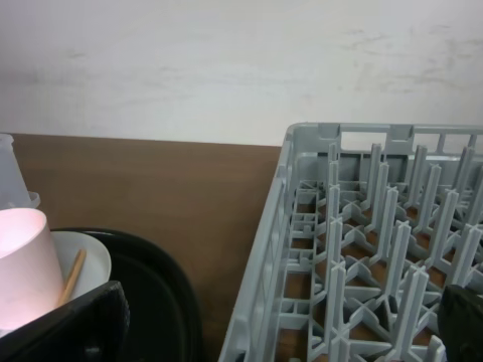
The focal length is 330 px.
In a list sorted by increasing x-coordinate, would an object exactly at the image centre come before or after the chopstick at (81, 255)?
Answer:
After.
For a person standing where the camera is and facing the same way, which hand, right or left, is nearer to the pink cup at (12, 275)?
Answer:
Left.
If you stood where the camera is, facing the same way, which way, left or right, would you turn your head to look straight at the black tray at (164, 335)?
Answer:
Left.
